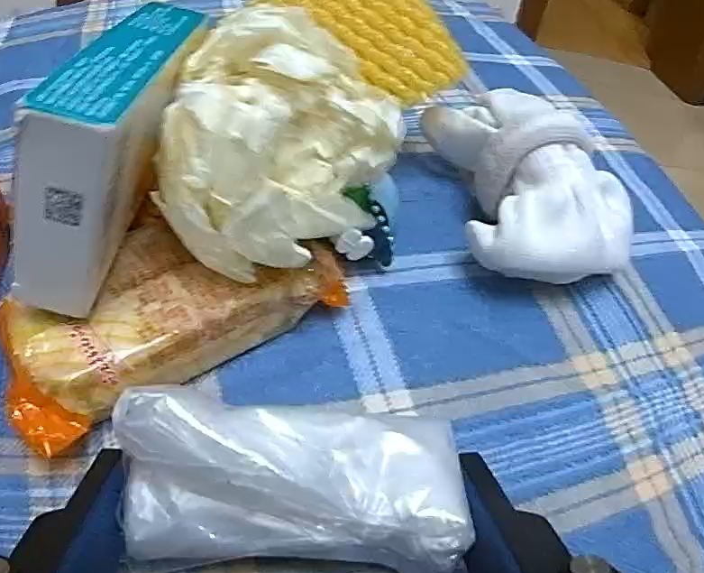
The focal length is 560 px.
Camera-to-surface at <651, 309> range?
roughly 17.9 centimeters
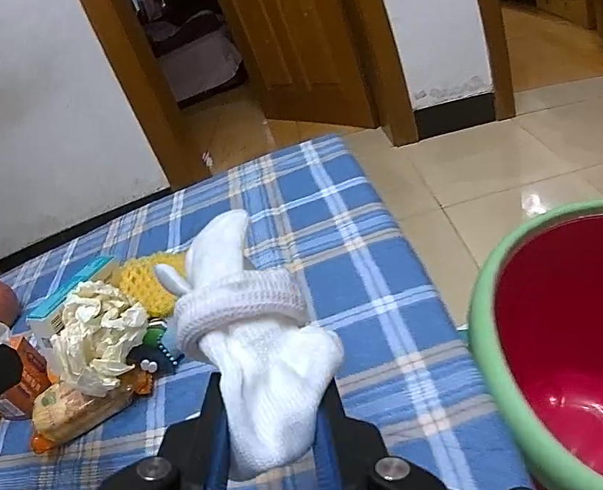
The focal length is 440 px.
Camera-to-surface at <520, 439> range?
roughly 17.9 centimeters
